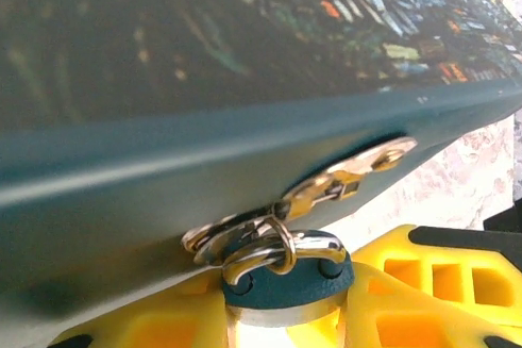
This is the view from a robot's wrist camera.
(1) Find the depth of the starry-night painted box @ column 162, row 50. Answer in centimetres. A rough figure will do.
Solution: 5cm or so.
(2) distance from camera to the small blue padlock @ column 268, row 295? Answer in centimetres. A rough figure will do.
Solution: It's roughly 7cm from the lens.
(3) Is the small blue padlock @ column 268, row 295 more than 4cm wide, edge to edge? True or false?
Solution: false
